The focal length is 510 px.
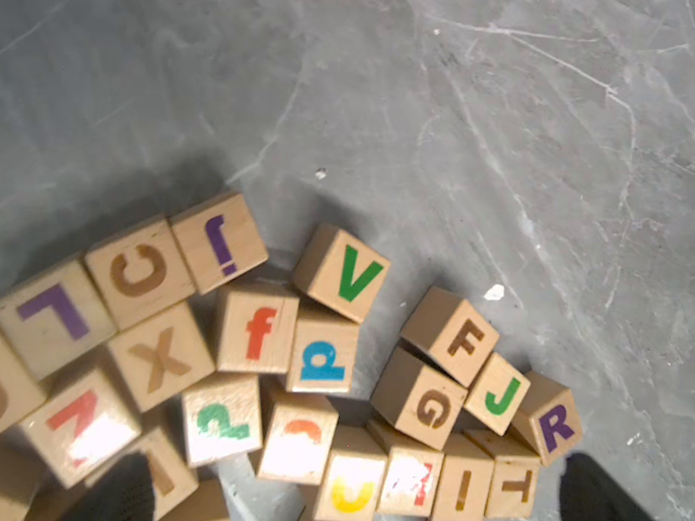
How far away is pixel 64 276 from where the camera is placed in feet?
0.595

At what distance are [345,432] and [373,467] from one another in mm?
22

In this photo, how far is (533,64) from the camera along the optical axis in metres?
0.274

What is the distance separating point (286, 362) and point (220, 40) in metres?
0.131

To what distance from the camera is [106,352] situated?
7.97 inches

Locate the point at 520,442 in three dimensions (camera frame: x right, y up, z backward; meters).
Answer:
(0.093, -0.090, -0.284)

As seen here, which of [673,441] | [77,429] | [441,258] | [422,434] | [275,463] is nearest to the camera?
[77,429]

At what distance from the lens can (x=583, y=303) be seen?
12.18 inches

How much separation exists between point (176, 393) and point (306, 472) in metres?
0.062

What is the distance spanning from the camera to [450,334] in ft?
0.793

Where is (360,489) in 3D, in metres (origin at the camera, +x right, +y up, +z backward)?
(0.006, -0.092, -0.236)

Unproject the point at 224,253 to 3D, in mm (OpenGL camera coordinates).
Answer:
(-47, 4, -200)

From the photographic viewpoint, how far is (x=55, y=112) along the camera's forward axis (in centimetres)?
19.8

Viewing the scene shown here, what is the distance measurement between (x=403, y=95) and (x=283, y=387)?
142 mm

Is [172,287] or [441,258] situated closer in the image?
[172,287]

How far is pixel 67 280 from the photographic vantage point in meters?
0.182

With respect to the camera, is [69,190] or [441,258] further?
[441,258]

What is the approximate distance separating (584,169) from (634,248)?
0.209 ft

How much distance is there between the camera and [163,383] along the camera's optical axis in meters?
0.199

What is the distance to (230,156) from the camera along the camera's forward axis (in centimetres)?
22.4

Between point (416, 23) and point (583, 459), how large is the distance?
0.211 meters

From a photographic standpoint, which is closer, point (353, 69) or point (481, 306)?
point (353, 69)

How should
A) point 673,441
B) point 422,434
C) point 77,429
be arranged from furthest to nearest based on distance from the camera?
point 673,441
point 422,434
point 77,429
